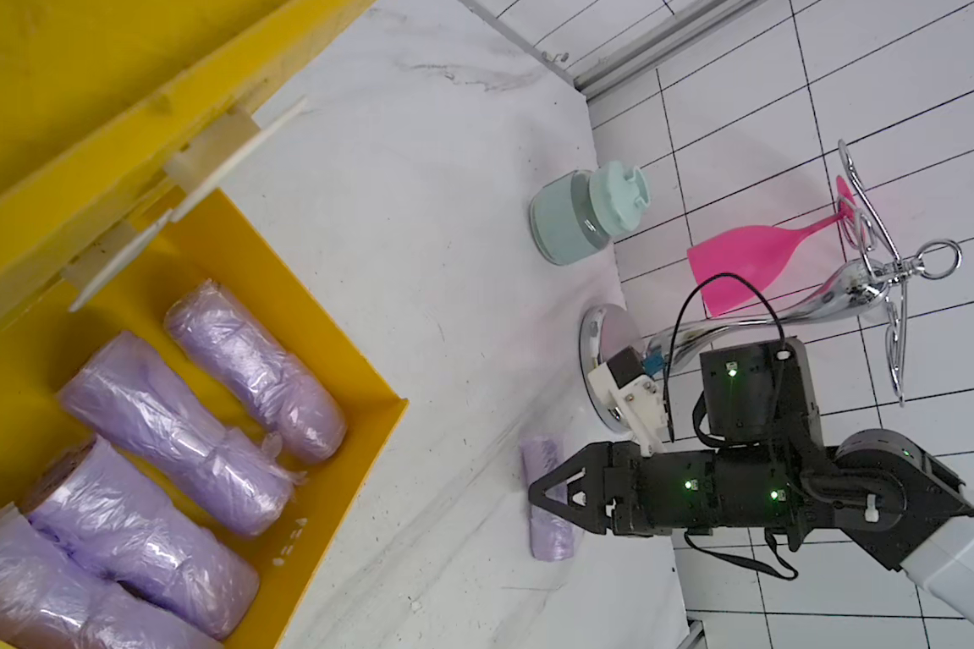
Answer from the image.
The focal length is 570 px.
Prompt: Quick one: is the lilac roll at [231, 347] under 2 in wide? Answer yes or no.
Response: Yes

